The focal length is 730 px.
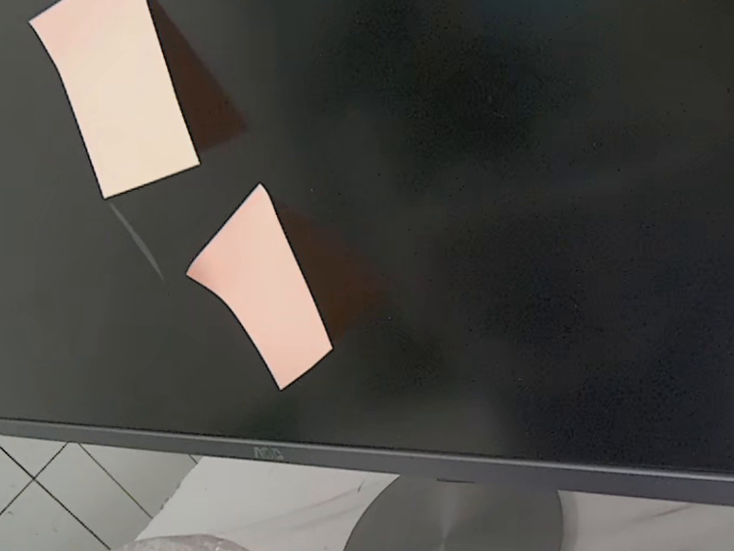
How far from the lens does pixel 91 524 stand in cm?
87.2

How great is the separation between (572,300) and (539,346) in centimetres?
2.9

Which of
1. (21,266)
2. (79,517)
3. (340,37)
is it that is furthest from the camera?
(79,517)

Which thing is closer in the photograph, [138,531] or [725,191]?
[725,191]

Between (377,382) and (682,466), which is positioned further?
(377,382)

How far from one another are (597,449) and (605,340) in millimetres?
57

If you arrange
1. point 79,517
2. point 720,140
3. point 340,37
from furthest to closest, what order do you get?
point 79,517 > point 340,37 > point 720,140

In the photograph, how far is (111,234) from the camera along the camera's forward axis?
42.5 cm

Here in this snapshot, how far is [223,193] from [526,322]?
6.10 inches

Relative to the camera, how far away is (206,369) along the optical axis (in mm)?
443

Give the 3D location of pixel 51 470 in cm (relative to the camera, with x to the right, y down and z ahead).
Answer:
(-33.8, 20.6, 84.6)

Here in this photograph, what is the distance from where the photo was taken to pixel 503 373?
32.3 cm

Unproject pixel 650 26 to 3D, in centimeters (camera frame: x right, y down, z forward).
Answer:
(8.9, -7.1, 22.6)

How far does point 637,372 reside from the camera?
28.4 cm

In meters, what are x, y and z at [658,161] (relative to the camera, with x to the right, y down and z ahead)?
(0.100, -0.036, 0.242)

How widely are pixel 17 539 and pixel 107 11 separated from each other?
25.59 inches

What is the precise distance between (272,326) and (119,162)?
0.337 feet

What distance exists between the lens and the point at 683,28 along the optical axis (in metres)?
0.221

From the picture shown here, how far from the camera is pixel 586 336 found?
0.290 metres

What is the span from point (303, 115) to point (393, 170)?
0.043 metres

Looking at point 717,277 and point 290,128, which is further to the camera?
point 290,128

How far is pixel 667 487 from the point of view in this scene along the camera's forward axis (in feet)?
0.983

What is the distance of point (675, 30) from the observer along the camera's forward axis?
0.730ft
